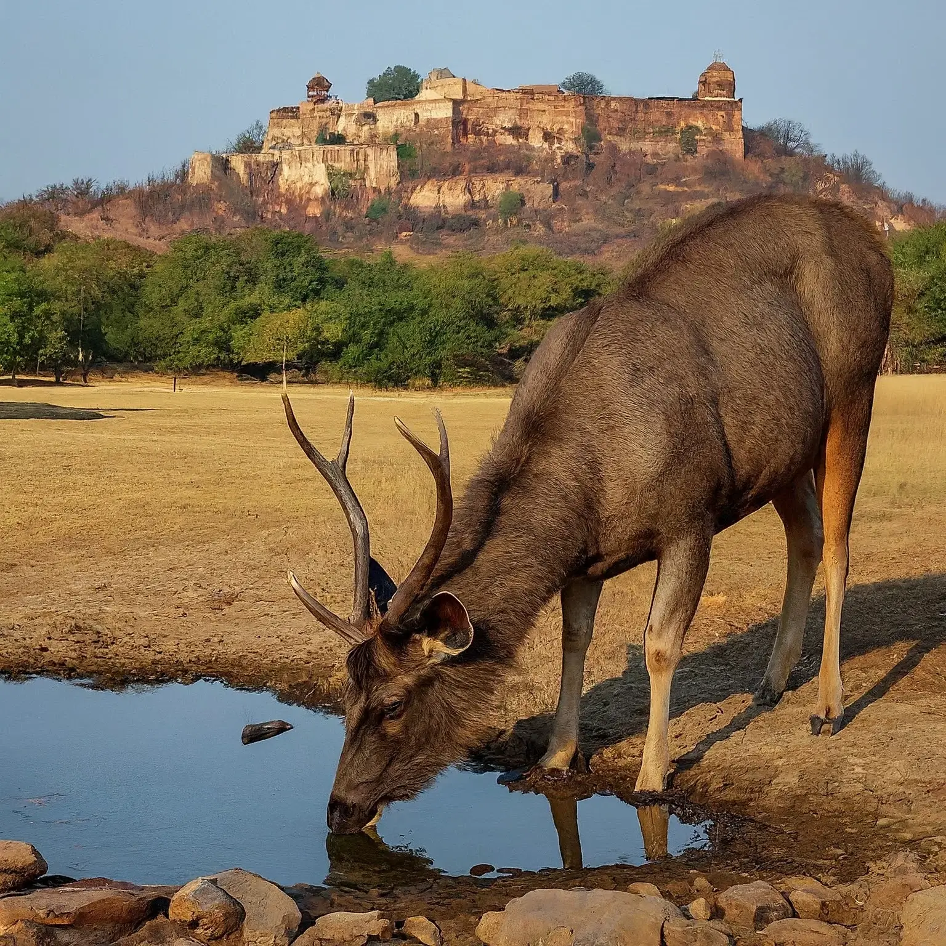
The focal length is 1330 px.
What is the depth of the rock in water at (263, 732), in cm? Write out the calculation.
Edges: (240, 738), (291, 724)
Actual span ~ 34.8 cm
Apparent span = sqrt((291 - 240)**2 + (738 - 724)**2) = 53 px
Distance from the camera = focal length * actual span / apparent span = 1330 * 34.8 / 53 = 873.3 cm
